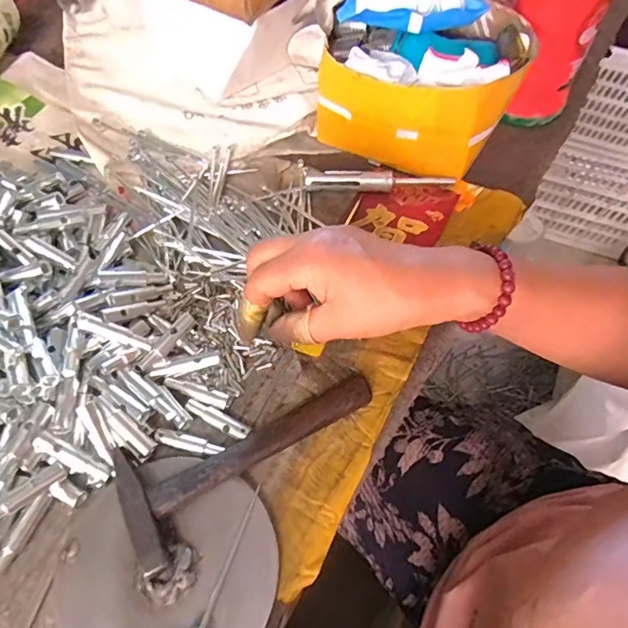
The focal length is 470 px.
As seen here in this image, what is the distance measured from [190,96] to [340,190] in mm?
215

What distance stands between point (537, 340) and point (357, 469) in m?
0.166

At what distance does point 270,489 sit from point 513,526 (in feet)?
0.749

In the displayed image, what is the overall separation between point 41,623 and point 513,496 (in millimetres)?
389

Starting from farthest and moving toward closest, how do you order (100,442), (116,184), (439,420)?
(439,420) > (116,184) > (100,442)

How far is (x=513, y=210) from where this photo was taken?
0.432 m

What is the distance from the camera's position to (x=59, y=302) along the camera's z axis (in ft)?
1.112

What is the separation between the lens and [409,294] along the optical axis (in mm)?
291

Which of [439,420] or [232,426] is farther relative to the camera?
[439,420]

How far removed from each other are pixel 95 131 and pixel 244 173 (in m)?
0.159

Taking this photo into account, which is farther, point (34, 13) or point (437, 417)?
point (34, 13)

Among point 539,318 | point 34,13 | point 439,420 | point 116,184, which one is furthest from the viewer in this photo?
point 34,13

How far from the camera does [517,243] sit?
37.53 inches

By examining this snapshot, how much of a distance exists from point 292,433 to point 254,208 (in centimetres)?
20.9

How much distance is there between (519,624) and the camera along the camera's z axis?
0.277 meters

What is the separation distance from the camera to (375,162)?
18.15 inches

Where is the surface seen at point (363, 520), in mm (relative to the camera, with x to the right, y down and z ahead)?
(48, 202, 456)

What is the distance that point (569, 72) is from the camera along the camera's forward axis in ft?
1.463

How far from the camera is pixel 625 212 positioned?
3.485ft

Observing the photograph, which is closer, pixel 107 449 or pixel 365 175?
pixel 107 449

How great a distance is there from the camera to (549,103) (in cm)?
46.6

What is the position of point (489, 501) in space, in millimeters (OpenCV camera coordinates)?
(167, 179, 446)

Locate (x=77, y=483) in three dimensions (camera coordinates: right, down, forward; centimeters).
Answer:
(-15.3, 11.0, 30.3)
